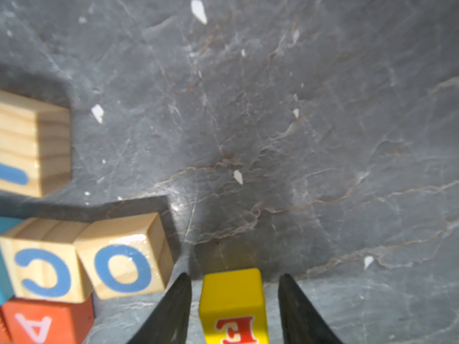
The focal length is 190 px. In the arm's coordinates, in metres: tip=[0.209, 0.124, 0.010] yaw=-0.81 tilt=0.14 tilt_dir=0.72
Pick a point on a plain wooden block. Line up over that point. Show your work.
Plain wooden block: pixel (122, 247)
Where the gripper would land: (238, 281)
Offset right in the image ≈ -0.046 m
Offset up in the image ≈ 0.027 m
Image right, in the arm's axes = (cos(yaw), sin(yaw)) = (cos(-0.81), sin(-0.81)) = (0.689, -0.724)
Image up, in the arm's axes = (-sin(yaw), cos(yaw)) = (0.724, 0.689)
Move = offset right · image right + offset up · image up = -0.046 · (0.689, -0.724) + 0.027 · (0.724, 0.689) = (-0.012, 0.052) m
Target = tip + move = (0.209, 0.124) + (-0.012, 0.052) = (0.197, 0.176) m
Distance to move = √((-0.012)² + 0.052²) = 0.053 m
Lined up to begin with (within 0.02 m)? 0.053 ≥ 0.02, so no
